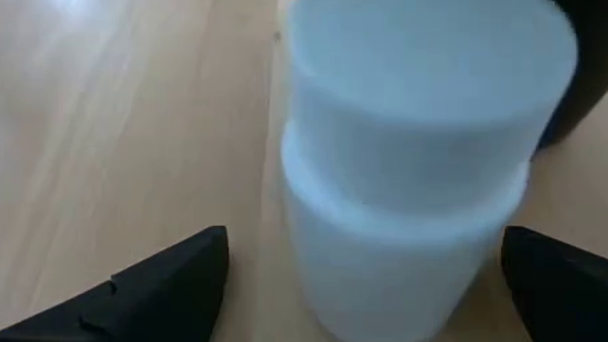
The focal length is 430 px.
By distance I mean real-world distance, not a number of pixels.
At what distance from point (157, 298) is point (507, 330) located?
0.257 feet

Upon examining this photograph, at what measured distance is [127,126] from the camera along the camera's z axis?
14.8 cm

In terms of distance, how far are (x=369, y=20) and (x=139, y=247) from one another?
9.1cm

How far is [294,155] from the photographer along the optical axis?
0.069m

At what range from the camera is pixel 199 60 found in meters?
0.169

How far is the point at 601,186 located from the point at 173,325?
4.81 inches

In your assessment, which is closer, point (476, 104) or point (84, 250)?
point (476, 104)

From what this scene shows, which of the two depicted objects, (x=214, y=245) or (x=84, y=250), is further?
(x=84, y=250)

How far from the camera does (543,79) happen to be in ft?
0.161

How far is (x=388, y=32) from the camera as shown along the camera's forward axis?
5.5cm

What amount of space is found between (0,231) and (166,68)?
0.077 meters

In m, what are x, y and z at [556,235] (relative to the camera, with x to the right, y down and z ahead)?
(0.068, 0.018, 0.115)

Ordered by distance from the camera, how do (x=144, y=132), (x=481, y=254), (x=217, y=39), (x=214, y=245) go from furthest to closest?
(x=217, y=39), (x=144, y=132), (x=214, y=245), (x=481, y=254)

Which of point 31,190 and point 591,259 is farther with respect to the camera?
point 31,190

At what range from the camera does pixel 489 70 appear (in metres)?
0.050

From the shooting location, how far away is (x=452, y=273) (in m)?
0.072

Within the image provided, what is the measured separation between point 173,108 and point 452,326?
4.40 inches

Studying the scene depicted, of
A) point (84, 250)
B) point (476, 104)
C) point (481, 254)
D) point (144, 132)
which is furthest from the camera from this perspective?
point (144, 132)

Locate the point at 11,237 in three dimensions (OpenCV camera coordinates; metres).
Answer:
(-0.081, 0.018, 0.123)

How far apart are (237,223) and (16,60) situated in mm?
122

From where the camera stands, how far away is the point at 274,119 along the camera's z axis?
0.147 m

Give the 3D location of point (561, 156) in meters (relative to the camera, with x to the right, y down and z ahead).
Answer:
(0.080, -0.004, 0.132)

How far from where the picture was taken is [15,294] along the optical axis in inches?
4.40
